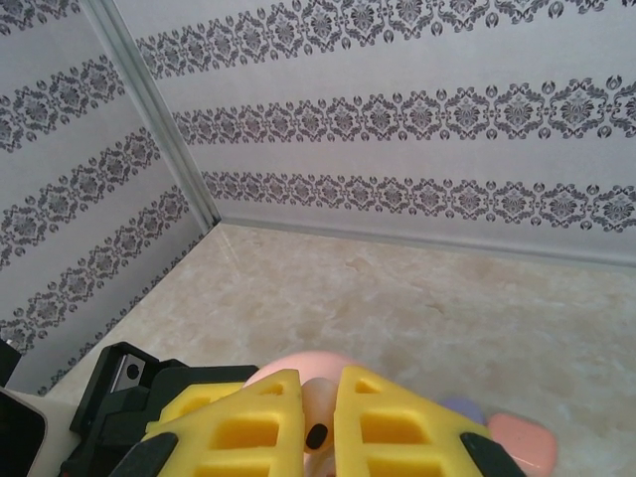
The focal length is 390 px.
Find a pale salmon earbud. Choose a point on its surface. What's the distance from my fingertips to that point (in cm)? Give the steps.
Where the fingertips would meet: pixel (320, 390), depth ≈ 9.3 cm
Pale salmon earbud: pixel (319, 390), depth ≈ 8.8 cm
Ahead = object depth − fingertip depth = 8.8 − 9.3 = -0.5 cm
Right of the fingertips ≈ 0.0 cm
Down from the fingertips ≈ -0.2 cm
Distance = √(ahead² + right² + down²) = √((-0.5)² + 0.0² + (-0.2)²) = 0.5 cm
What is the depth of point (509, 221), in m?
0.568
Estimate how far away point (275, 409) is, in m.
0.071
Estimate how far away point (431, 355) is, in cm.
47.6
